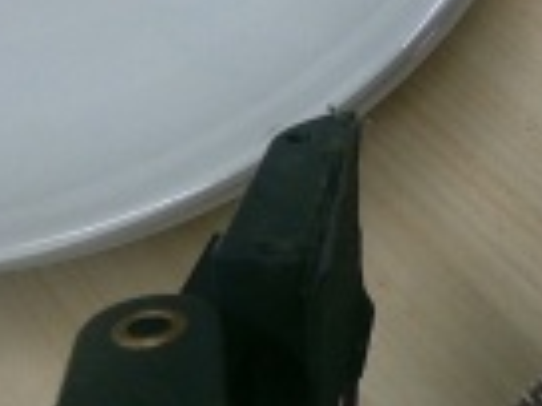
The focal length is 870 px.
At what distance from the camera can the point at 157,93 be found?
0.560 ft

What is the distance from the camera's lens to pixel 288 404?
0.07m

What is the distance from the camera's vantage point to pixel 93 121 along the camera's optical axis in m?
0.17

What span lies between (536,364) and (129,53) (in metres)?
0.10

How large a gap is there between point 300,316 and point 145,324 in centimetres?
1.2

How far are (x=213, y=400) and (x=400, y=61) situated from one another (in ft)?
0.28

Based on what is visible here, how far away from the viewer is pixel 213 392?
0.06 metres

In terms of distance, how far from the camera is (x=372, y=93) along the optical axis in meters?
0.14

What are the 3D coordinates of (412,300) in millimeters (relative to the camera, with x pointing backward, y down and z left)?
(-144, 16, -24)

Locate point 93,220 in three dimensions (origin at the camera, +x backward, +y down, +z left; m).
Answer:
(-0.137, 0.002, 0.025)

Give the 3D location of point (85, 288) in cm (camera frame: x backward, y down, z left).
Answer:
(-16.2, 1.4, 3.1)

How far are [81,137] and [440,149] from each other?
67mm

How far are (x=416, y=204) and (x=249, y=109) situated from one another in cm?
3.4

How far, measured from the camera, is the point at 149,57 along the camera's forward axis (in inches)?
6.95

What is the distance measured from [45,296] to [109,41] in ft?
0.17

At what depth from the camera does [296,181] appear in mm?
84

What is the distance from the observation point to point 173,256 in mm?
160

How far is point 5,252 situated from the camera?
14.0 centimetres
